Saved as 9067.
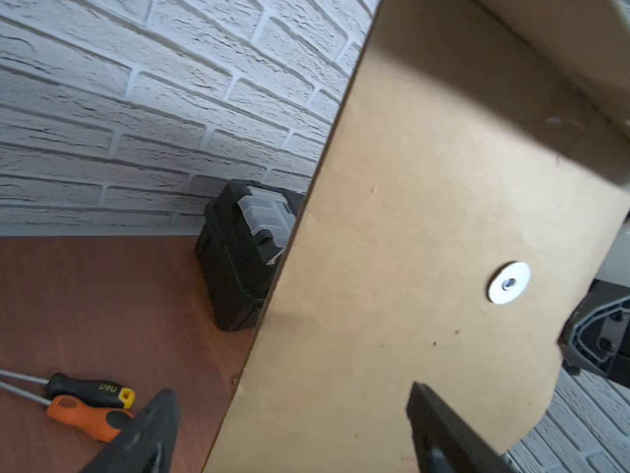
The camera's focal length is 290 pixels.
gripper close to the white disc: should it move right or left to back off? left
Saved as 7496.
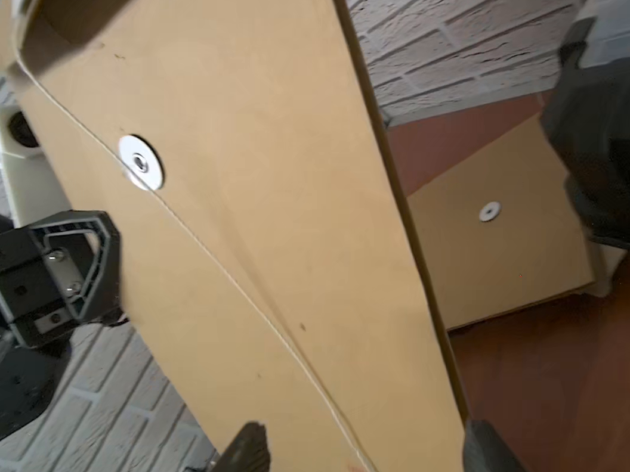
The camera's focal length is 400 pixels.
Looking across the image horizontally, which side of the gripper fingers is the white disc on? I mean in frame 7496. left
